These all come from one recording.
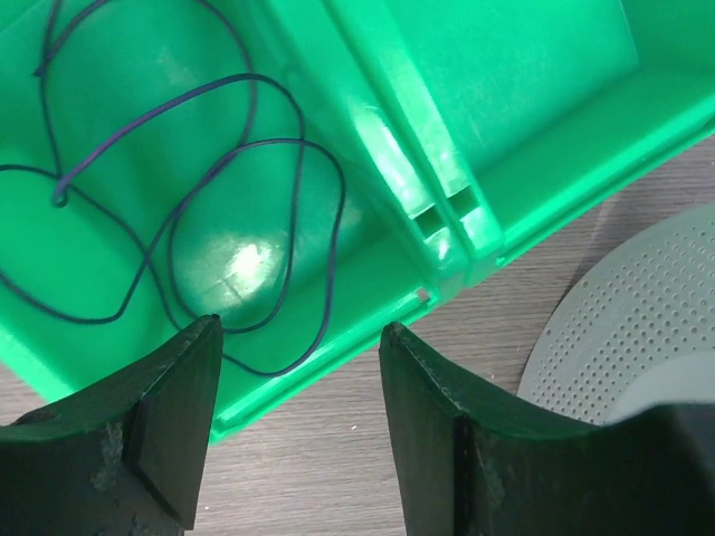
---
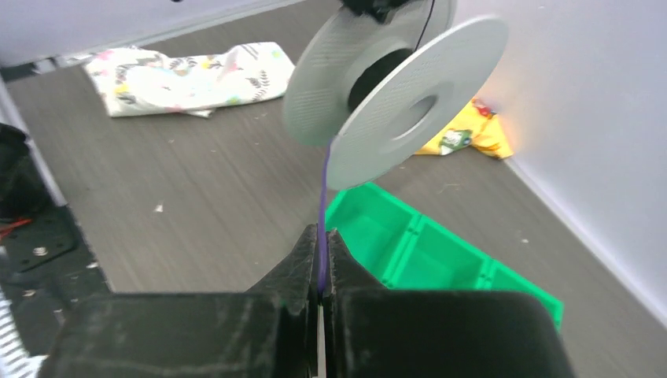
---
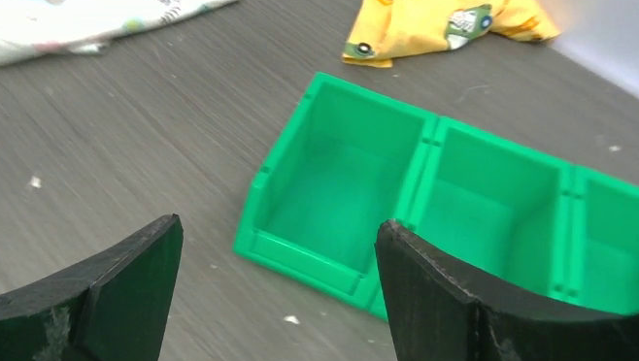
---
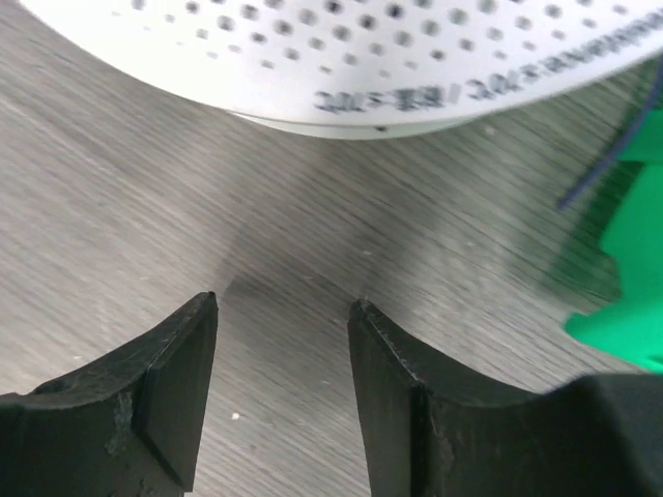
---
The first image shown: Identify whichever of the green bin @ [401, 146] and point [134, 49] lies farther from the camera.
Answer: point [134, 49]
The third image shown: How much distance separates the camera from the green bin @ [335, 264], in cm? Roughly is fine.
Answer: 34
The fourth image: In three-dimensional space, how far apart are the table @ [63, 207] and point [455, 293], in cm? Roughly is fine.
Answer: 14
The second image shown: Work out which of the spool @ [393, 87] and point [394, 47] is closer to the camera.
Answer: spool @ [393, 87]
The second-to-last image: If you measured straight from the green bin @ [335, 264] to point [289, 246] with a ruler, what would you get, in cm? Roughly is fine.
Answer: 4
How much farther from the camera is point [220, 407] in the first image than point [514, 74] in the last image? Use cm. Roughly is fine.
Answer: 10
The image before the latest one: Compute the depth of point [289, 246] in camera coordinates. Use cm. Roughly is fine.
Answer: 34
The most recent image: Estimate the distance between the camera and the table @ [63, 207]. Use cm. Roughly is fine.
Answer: 15
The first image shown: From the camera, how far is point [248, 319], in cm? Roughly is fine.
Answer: 21
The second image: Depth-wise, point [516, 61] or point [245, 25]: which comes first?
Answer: point [516, 61]
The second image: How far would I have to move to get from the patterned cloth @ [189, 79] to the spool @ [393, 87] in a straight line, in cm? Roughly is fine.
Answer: 47
